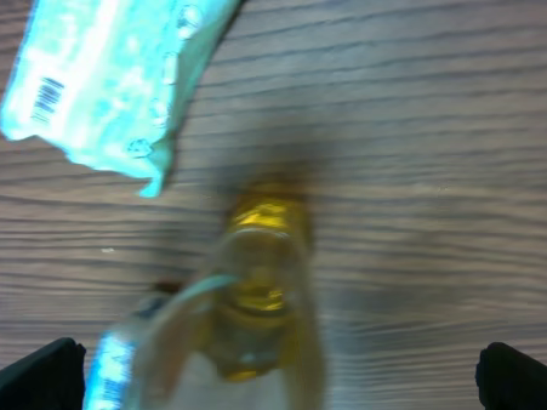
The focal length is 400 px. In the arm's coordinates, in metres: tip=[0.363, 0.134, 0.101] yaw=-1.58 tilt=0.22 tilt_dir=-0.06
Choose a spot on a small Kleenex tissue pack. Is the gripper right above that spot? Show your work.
Small Kleenex tissue pack: pixel (115, 53)
Spot straight below the gripper: (289, 240)
Error right in the picture ≈ -0.072 m
Error up in the picture ≈ 0.084 m
Picture right, in the arm's axes = (cos(yaw), sin(yaw)) = (cos(-1.58), sin(-1.58)) = (-0.009, -1.000)
Picture up, in the arm's axes = (-sin(yaw), cos(yaw)) = (1.000, -0.009)
Move = error right · picture right + error up · picture up = -0.072 · (-0.009, -1.000) + 0.084 · (1.000, -0.009) = (0.085, 0.071) m
New position = tip + move = (0.363, 0.134) + (0.085, 0.071) = (0.448, 0.205) m
Distance to move = √(0.085² + 0.071²) = 0.111 m
Lined up (within 0.02 m)? 0.111 ≥ 0.02, so no
